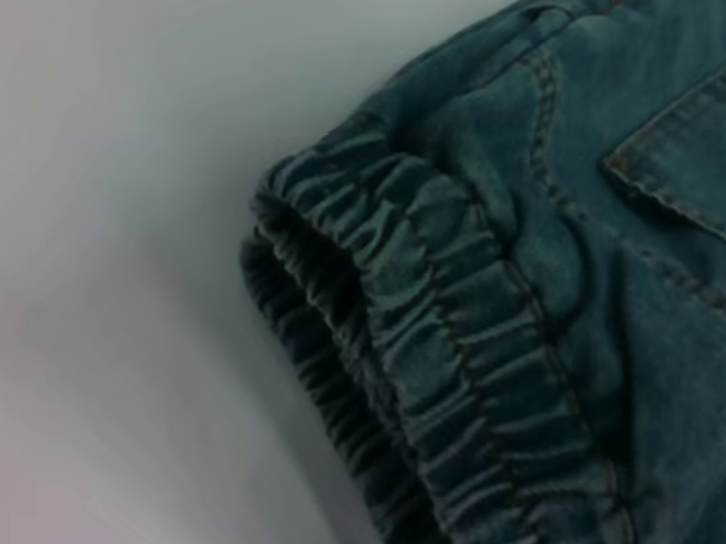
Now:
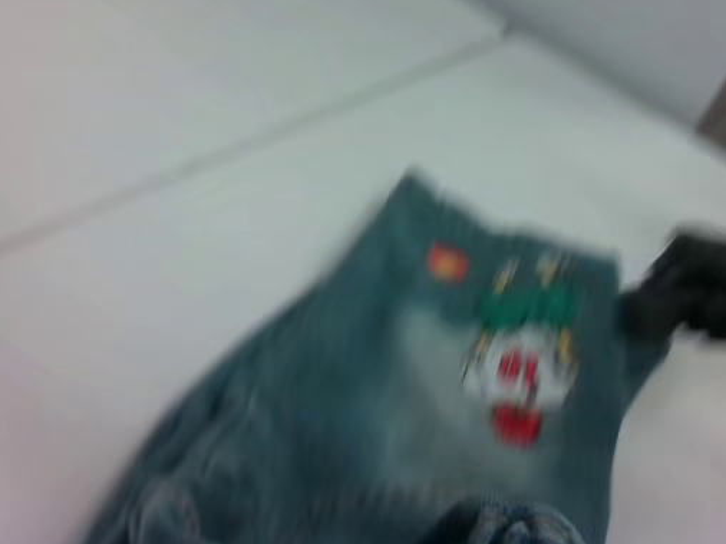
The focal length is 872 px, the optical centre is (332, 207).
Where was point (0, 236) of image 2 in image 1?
out of view
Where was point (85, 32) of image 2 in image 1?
out of view
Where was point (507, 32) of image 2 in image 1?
out of view
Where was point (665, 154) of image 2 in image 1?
out of view
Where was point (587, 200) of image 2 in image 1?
out of view
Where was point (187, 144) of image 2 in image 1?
out of view
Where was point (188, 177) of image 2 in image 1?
out of view
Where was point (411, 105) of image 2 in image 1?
out of view
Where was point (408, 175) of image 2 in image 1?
out of view
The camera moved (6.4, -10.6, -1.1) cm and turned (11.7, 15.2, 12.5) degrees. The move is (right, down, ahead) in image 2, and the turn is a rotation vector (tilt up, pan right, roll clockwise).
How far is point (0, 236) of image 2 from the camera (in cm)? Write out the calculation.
In image 1: out of view, so can't triangulate
Depth ~ 43.9 cm
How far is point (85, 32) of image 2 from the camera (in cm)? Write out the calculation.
In image 1: out of view, so can't triangulate
Depth ~ 60.6 cm
